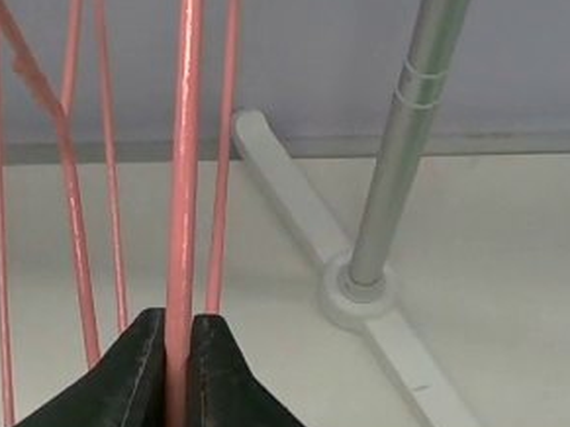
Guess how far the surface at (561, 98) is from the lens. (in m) Its depth is about 0.692 m.
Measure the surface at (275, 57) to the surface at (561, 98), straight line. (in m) Close to 0.257 m.
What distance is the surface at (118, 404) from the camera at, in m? 0.094 m or so.
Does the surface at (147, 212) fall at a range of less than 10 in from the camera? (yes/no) No
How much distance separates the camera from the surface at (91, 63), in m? The depth is 0.610 m.
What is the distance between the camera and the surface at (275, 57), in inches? Its depth is about 24.6 in.
